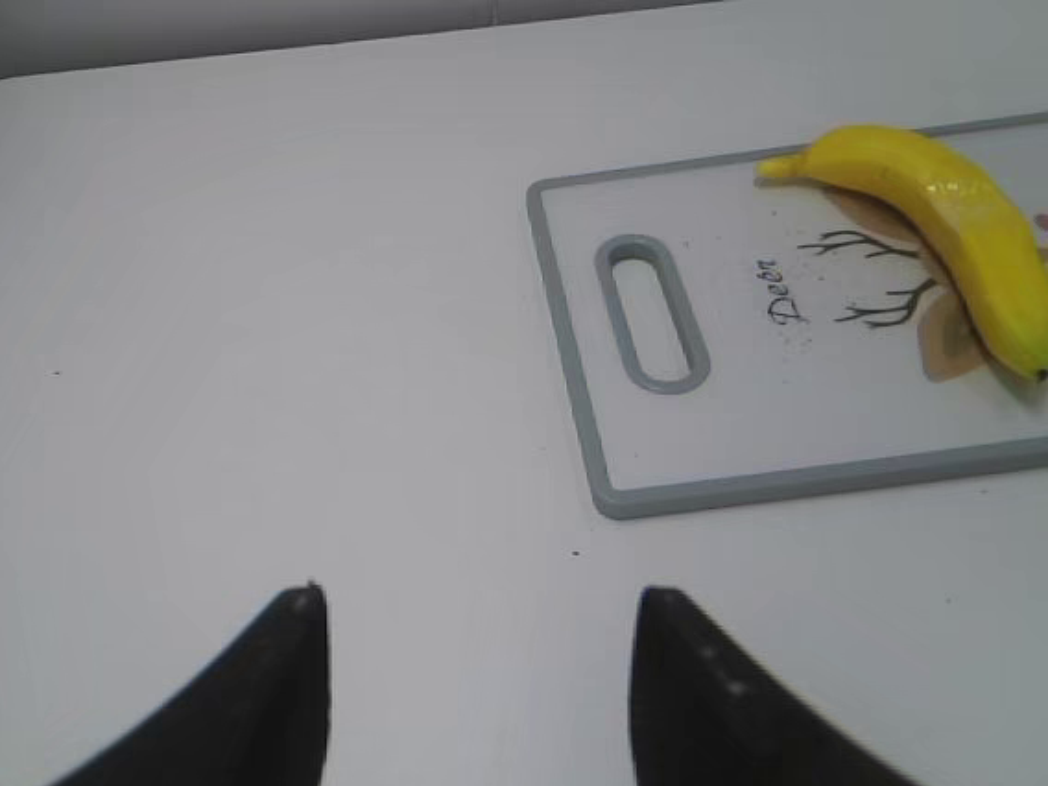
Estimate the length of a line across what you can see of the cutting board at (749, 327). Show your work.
Actual size ≈ 19.2 cm
Opposite edges: (562, 353), (961, 299)
Size in pixels = √((961 − 562)² + (353 − 299)²) = 403 px
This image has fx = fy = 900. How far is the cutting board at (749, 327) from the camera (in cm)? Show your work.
Depth = focal length × actual size ÷ size in pixels = 900 × 19.2 ÷ 403 = 42.9 cm
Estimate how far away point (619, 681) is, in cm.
34.4
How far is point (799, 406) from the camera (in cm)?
40.9
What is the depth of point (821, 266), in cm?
46.1
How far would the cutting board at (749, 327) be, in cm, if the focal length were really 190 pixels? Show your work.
Depth = focal length × actual size ÷ size in pixels = 190 × 19.2 ÷ 403 = 9.1 cm
